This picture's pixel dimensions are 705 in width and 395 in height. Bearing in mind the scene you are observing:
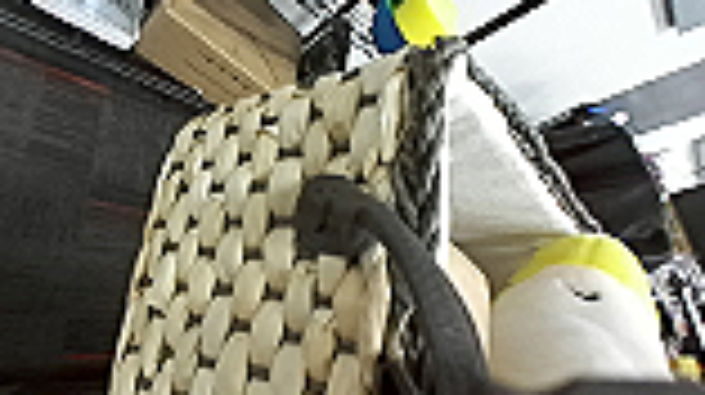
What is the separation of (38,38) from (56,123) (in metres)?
0.20

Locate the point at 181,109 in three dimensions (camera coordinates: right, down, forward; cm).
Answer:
(-47.3, -24.3, 110.8)

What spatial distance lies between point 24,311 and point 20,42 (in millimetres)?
567

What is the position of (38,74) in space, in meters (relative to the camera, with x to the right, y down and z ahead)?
(-0.674, -0.265, 0.846)

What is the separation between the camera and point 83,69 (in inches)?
36.43

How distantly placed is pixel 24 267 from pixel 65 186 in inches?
7.15

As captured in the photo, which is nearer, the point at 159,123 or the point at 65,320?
the point at 65,320

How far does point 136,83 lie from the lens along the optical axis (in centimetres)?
102.1

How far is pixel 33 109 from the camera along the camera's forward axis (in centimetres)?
81.6

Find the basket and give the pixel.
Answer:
[267, 276]

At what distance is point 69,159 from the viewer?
841mm

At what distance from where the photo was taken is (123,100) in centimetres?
97.9

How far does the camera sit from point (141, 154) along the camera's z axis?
38.33 inches

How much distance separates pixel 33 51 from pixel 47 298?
0.54 m

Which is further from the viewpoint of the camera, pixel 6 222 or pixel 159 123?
pixel 159 123

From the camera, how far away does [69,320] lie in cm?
74.3

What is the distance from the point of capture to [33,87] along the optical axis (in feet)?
2.72
